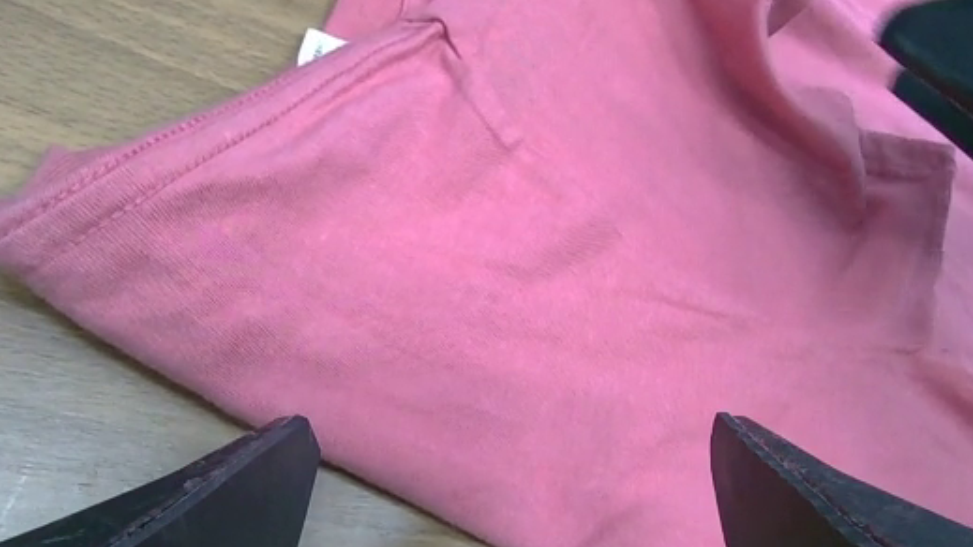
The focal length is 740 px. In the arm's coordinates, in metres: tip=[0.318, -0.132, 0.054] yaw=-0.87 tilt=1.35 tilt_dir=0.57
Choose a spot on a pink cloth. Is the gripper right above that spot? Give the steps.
Pink cloth: pixel (604, 192)
Going straight down, the gripper lands at: (440, 473)
Offset right in the picture ≈ 0.050 m
Offset up in the picture ≈ 0.099 m
Picture right, in the arm's axes = (cos(yaw), sin(yaw)) = (cos(-0.87), sin(-0.87)) = (0.645, -0.764)
Picture up, in the arm's axes = (-sin(yaw), cos(yaw)) = (0.764, 0.645)
Move = offset right · picture right + offset up · picture up = 0.050 · (0.645, -0.764) + 0.099 · (0.764, 0.645) = (0.108, 0.026) m
Goal = tip + move = (0.318, -0.132) + (0.108, 0.026) = (0.426, -0.106) m
Length of the move = √(0.108² + 0.026²) = 0.111 m
Lined up (within 0.02 m)? 0.111 ≥ 0.02, so no
